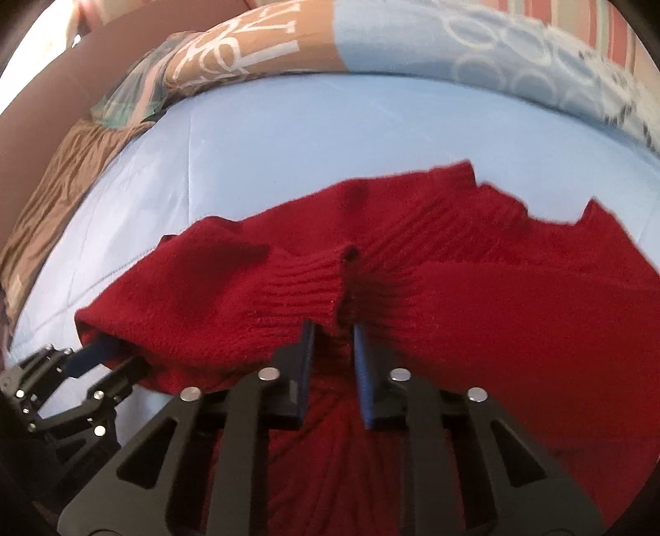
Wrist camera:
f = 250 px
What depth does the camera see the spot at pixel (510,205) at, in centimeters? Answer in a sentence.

Seen from the camera, the spot at pixel (510,205) lies at a depth of 14.4 centimeters.

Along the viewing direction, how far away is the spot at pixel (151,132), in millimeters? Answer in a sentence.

From where the picture was taken, the spot at pixel (151,132) is about 463 millimeters away.

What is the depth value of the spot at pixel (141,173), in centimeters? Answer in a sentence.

The camera sees the spot at pixel (141,173) at a depth of 33.2 centimeters.

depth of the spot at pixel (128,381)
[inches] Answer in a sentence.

Seen from the camera, the spot at pixel (128,381) lies at a depth of 4.5 inches.

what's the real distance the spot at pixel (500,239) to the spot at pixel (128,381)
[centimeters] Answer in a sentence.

The 3D distance between the spot at pixel (500,239) and the spot at pixel (128,381) comes to 26.1 centimeters.

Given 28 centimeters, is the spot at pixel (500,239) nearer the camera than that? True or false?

true

